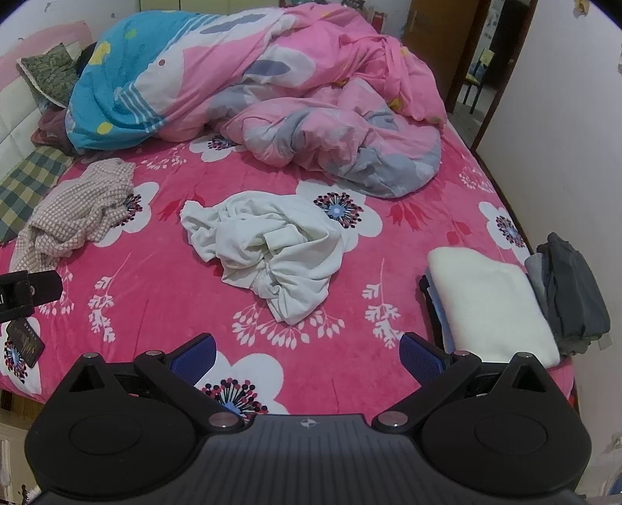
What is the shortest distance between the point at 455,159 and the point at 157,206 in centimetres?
101.4

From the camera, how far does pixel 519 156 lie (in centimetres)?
137.0

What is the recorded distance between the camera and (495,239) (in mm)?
742

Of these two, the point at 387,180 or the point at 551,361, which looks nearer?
the point at 551,361

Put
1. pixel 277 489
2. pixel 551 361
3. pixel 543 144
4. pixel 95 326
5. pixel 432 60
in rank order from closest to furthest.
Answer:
pixel 277 489, pixel 551 361, pixel 95 326, pixel 543 144, pixel 432 60

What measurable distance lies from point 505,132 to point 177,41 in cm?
189.9

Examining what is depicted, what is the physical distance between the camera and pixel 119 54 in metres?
0.588

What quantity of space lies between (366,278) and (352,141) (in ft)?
1.097

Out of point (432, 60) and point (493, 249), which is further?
point (432, 60)

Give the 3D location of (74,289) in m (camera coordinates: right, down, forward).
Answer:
(-0.554, 0.047, 0.511)

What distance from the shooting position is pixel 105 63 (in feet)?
1.886

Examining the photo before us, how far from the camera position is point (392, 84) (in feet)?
2.876

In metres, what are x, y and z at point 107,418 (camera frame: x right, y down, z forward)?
(-0.045, 0.033, 0.046)

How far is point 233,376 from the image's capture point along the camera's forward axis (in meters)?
0.481

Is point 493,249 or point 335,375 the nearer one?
point 335,375

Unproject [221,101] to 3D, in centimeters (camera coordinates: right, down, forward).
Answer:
(-27.4, -50.4, 73.9)

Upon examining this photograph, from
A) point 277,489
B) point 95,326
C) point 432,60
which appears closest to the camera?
point 277,489

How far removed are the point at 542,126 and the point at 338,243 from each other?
1576mm

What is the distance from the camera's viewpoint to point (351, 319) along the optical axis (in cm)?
56.4

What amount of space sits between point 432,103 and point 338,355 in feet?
3.109

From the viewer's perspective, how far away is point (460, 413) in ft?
0.176

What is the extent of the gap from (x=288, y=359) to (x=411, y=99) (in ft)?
3.179

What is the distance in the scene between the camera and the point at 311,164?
0.775m
